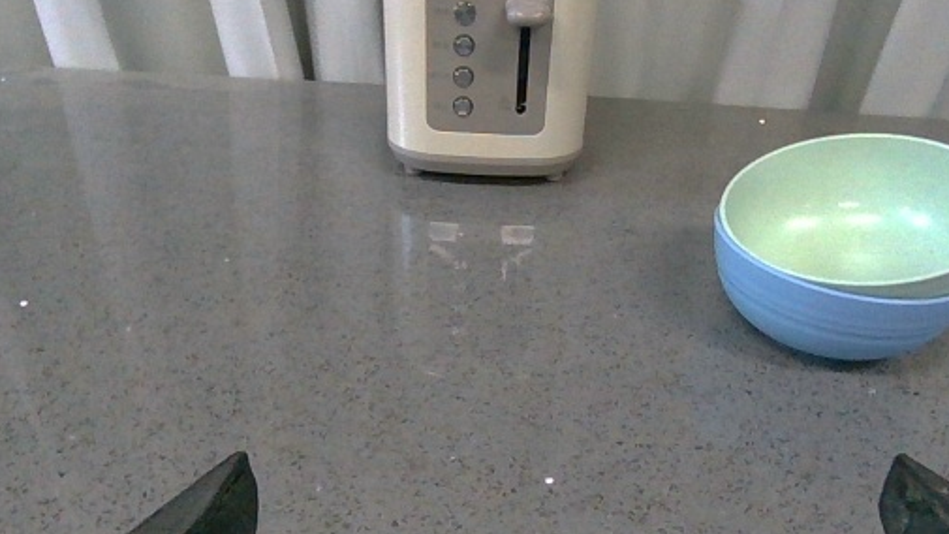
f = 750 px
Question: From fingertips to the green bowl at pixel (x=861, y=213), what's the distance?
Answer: 0.41 m

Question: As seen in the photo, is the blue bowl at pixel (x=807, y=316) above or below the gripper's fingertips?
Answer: above

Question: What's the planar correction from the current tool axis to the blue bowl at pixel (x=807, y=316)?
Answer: 0.15 m to the right, then 0.11 m down

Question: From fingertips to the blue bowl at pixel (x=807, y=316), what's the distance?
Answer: 0.30 m

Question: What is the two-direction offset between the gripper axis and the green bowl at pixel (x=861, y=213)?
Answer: 0.21 m to the right, then 0.09 m down

